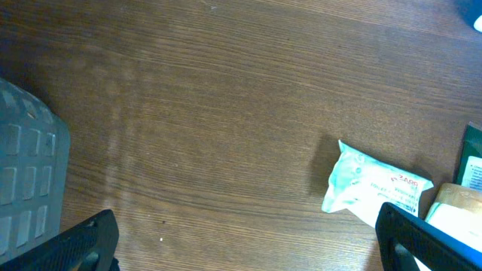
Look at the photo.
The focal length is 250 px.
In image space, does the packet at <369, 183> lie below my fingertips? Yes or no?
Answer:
no
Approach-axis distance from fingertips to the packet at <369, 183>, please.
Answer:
14.3 cm
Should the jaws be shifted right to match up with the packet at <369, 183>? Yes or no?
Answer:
yes
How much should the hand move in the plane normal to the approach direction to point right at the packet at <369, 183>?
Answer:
13.9 cm right, then 8.9 cm down
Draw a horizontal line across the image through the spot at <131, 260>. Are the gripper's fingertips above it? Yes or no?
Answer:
yes
